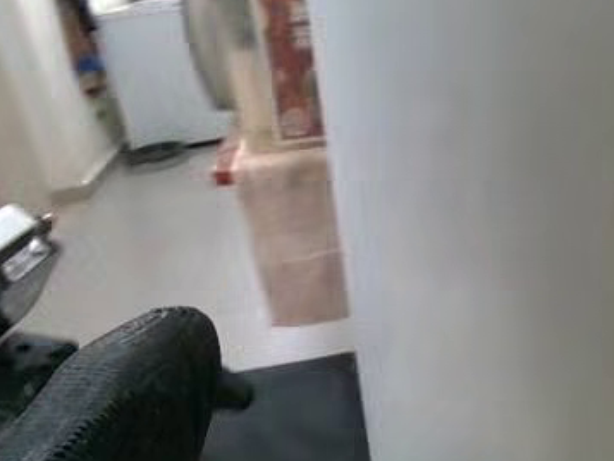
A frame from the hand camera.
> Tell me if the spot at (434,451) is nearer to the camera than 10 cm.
yes
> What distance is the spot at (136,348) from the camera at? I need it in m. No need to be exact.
Around 0.08 m.
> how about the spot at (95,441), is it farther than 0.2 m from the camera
no
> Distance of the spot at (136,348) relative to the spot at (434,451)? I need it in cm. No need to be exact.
Approximately 4 cm.
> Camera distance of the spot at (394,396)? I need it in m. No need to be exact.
Maybe 0.06 m.
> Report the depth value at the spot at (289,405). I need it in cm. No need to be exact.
I'd estimate 39 cm.
